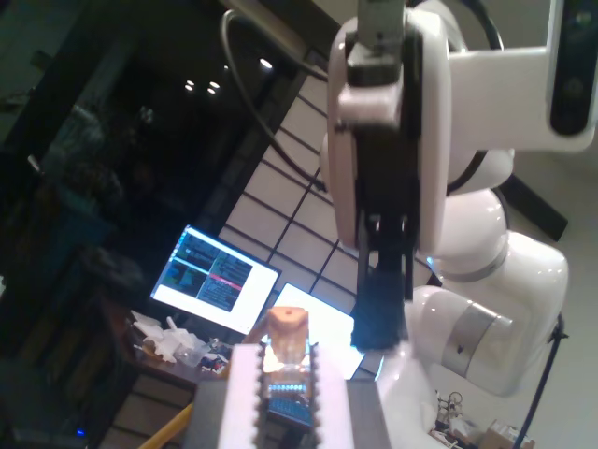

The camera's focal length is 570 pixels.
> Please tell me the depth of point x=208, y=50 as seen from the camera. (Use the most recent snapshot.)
approx. 3.10 meters
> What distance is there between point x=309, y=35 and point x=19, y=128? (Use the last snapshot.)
approx. 1.60 meters
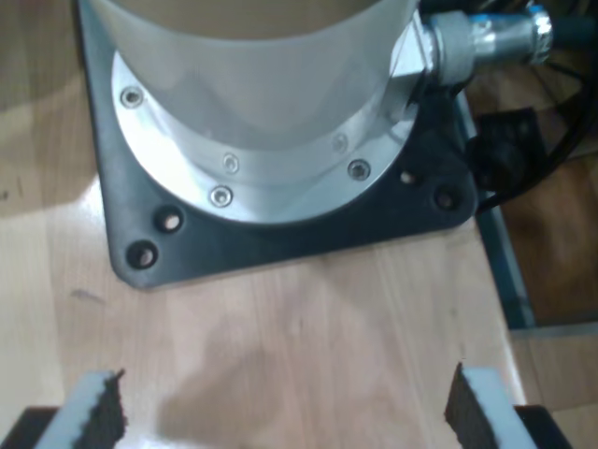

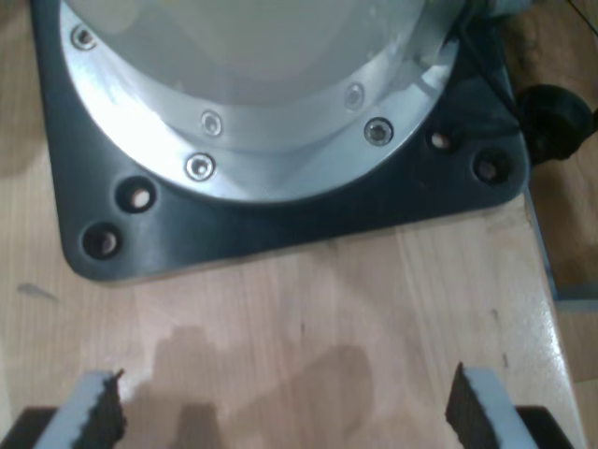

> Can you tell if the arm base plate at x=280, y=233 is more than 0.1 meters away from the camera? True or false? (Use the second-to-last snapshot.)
true
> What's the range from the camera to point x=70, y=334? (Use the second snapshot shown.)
approx. 0.22 meters
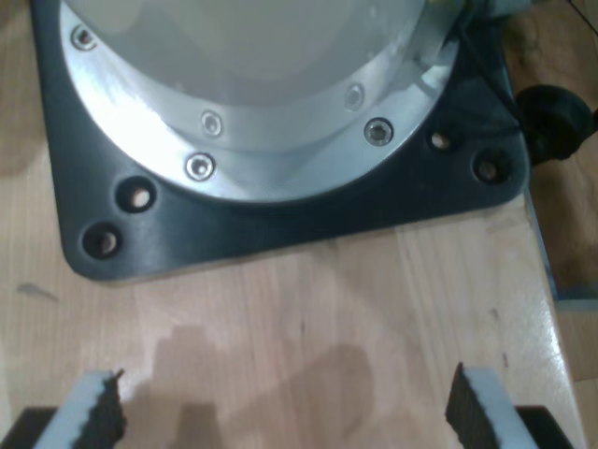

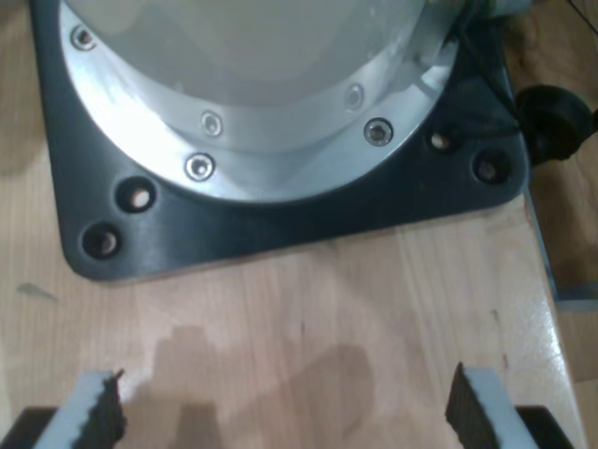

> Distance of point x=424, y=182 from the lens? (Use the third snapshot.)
approx. 0.18 meters
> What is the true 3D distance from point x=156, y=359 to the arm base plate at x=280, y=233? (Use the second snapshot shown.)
approx. 0.07 meters
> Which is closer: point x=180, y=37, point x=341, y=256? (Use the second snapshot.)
point x=180, y=37
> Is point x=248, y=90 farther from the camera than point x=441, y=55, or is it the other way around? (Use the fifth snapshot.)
point x=441, y=55
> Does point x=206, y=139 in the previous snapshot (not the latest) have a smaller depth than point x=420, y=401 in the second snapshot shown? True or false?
true
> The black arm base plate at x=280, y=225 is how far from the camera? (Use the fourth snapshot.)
approx. 0.17 meters
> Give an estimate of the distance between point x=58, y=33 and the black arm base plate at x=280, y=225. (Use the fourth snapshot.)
approx. 0.09 meters
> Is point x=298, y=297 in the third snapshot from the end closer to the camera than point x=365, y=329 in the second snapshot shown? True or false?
true
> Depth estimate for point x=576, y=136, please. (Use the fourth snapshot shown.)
approx. 0.17 meters
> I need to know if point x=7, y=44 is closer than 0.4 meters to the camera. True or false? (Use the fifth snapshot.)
true
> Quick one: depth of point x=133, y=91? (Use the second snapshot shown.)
approx. 0.22 meters
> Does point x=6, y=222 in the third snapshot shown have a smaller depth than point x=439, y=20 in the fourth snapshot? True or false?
false
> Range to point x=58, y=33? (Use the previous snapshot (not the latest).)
approx. 0.18 meters
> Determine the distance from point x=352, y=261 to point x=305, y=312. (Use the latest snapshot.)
approx. 0.02 meters
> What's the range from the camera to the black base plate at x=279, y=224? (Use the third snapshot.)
approx. 0.17 meters
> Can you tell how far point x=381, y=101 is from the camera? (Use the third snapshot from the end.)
approx. 0.17 meters
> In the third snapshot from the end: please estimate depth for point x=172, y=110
approx. 0.15 meters
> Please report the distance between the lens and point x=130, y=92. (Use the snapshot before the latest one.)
approx. 0.17 meters
